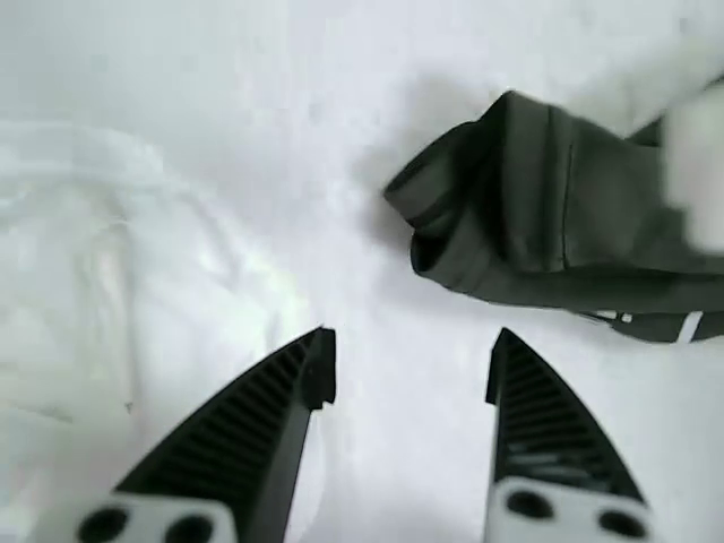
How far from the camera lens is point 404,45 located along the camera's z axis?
0.612ft

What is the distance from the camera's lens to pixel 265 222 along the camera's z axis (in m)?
0.206

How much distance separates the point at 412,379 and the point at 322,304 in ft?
0.163

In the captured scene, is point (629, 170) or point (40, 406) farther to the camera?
point (40, 406)

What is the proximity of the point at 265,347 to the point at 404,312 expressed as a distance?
2.41 inches

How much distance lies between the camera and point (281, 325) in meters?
0.217

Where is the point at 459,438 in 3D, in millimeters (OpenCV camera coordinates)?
(48, 75, 223)

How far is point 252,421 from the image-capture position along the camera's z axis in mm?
97

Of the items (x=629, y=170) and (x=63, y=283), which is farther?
(x=63, y=283)

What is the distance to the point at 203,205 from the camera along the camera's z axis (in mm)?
206

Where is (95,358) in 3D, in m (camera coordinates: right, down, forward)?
(-0.111, 0.041, 0.226)

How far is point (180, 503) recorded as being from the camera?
74 mm

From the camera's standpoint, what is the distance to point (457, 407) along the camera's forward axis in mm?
220

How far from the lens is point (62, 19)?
0.191m

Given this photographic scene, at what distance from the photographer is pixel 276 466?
0.091 m

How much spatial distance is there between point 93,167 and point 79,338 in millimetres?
75

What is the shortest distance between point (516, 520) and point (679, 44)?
0.182 m

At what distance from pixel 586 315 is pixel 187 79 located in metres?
0.178

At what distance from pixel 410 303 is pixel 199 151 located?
10.3 centimetres

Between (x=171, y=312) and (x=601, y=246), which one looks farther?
(x=171, y=312)

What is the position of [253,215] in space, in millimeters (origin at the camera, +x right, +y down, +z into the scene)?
(-38, -20, 206)
